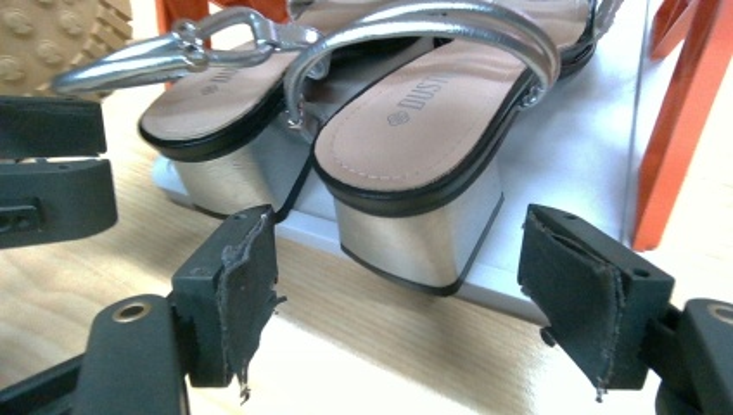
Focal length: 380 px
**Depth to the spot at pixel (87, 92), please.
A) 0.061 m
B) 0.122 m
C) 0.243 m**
B

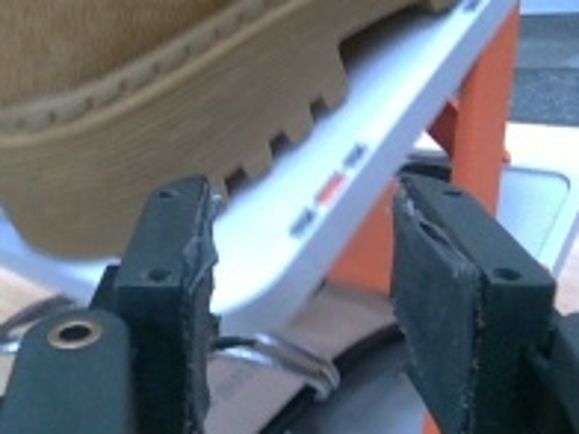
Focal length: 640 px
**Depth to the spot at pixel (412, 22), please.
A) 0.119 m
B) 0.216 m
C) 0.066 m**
B

